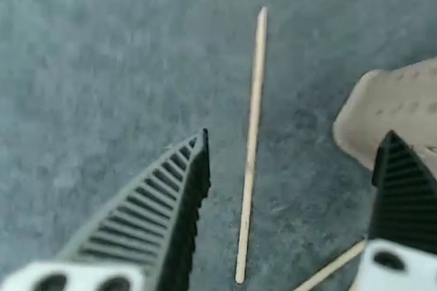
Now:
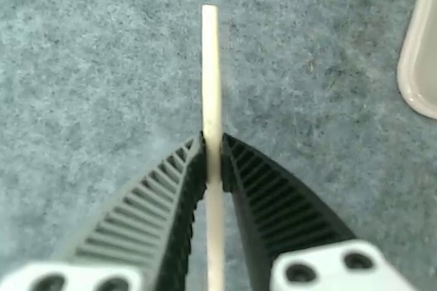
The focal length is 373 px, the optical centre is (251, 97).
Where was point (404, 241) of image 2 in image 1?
[315, 215]
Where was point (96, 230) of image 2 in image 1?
on the gripper
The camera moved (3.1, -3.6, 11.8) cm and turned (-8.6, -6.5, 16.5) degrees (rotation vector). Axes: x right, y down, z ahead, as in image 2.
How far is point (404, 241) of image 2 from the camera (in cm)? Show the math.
Same point in image 1: (315, 215)
Lens distortion: small
With the camera's turn undone = (315, 215) rotated by (8.6, 6.5, -16.5) degrees = (380, 130)
Disparity in y = 130 - 241 = -111 px
Pixels from centre = 130 - 97 = 33 px
Depth = (focal length × move down - pixels from centre × move ahead) / disparity = (373 × (-3.6) - 33 × 11.8) / (-111) = (-1342.8 - 389.4) / (-111) = -1732.2 / (-111) = 15.6 cm
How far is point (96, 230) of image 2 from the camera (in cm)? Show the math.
Same point in image 1: it moves with the camera, so can't triangulate
Estimated depth ≈ 8.6 cm
